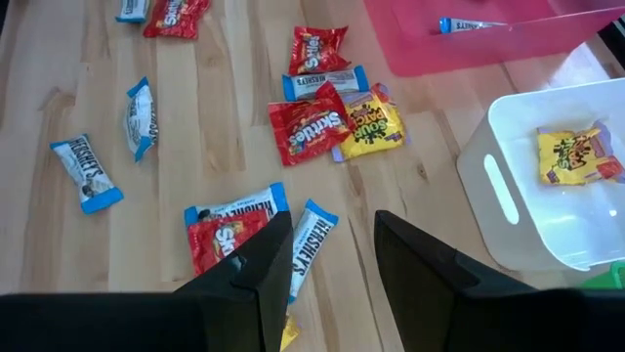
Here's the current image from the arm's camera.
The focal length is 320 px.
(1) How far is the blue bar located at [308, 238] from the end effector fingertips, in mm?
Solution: ~169 millimeters
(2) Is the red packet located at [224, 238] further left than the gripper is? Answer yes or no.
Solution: yes
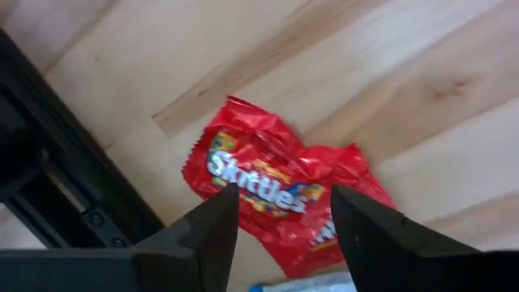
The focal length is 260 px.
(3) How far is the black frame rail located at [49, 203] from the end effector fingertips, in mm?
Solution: ~160 millimeters
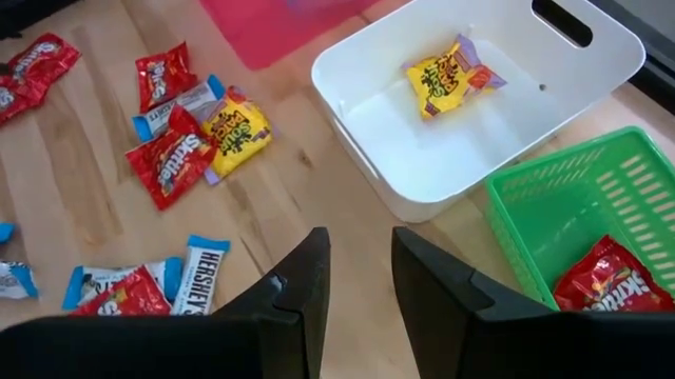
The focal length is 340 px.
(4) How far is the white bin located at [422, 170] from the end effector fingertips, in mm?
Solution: ~193 millimeters
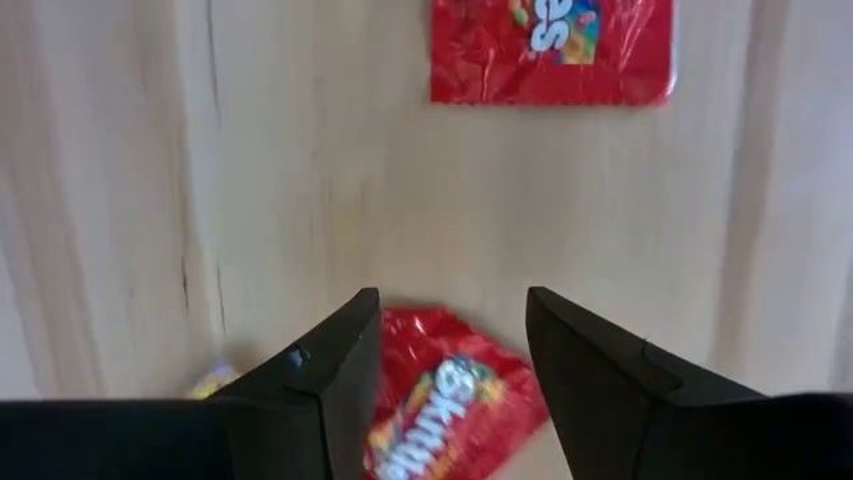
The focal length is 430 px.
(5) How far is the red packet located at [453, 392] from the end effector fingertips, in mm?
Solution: ~48 millimeters
